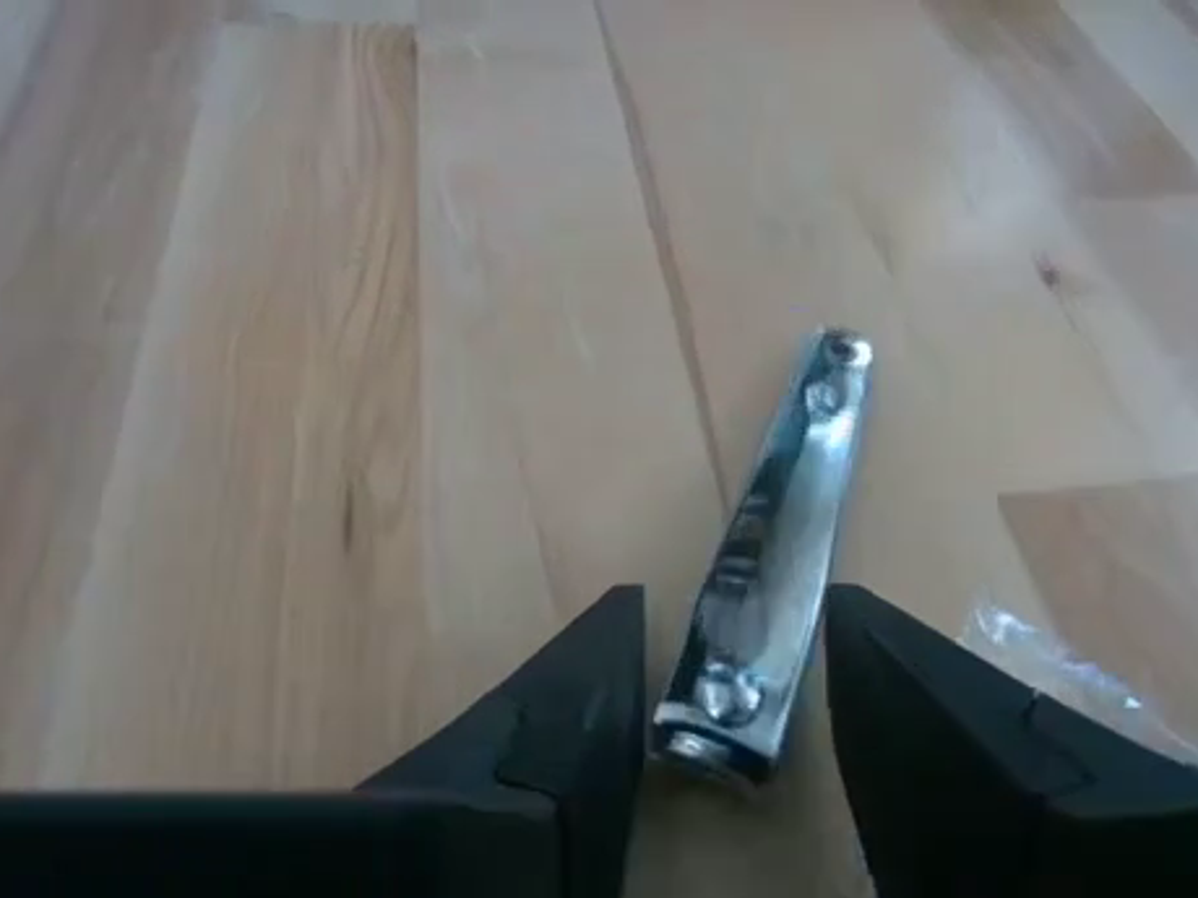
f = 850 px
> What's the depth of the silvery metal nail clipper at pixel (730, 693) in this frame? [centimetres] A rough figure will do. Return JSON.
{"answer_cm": 10}
